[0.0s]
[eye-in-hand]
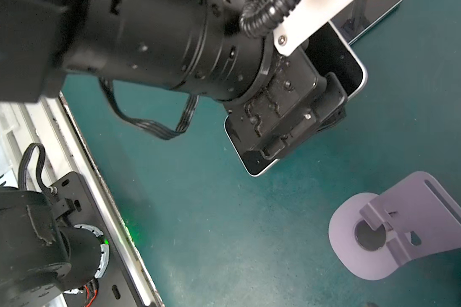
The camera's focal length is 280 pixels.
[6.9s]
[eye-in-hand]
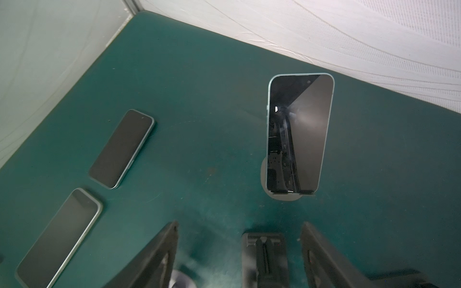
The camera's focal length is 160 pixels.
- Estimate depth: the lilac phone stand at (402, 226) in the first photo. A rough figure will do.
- About 249 mm
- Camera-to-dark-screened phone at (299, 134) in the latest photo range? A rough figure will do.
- About 196 mm
